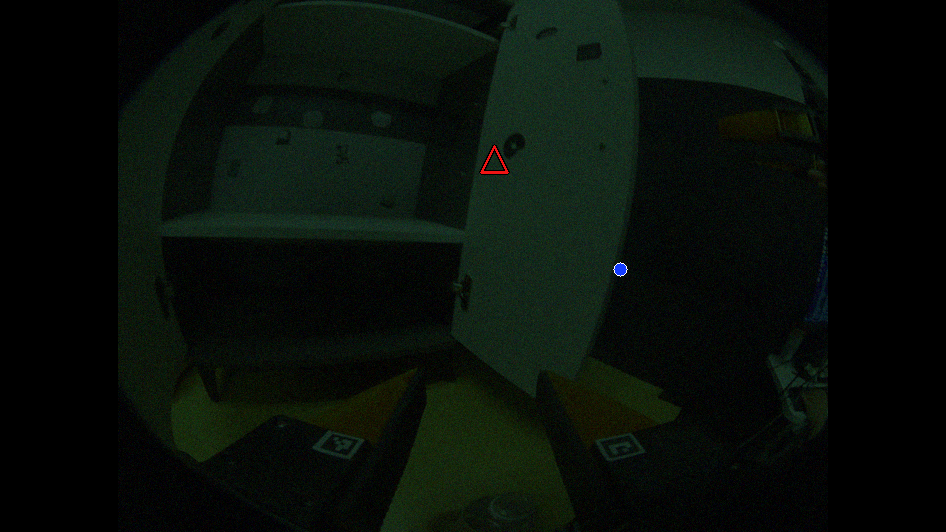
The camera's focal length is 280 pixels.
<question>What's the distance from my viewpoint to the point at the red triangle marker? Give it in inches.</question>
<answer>14.1in.</answer>
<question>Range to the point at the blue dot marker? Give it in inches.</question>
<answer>36.6in.</answer>
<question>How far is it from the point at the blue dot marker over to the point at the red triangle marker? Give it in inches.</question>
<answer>31.4in.</answer>
